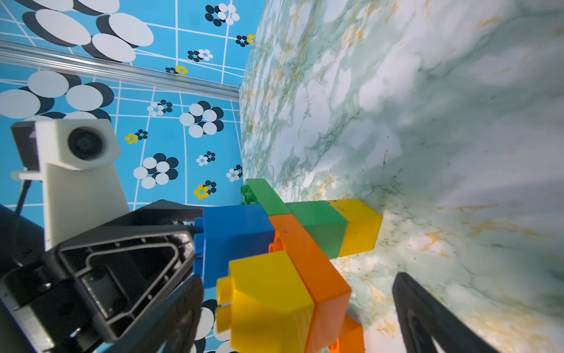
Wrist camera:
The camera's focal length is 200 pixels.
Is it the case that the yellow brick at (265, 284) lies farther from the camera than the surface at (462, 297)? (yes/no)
No
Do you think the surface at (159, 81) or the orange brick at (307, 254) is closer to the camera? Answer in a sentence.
Between the surface at (159, 81) and the orange brick at (307, 254), the lens is nearest to the orange brick at (307, 254).
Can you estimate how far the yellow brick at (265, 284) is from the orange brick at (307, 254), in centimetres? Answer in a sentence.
From the orange brick at (307, 254) to the yellow brick at (265, 284) it is 2.8 cm.
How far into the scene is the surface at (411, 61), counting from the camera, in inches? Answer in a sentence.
In camera coordinates, the surface at (411, 61) has a depth of 5.7 in.
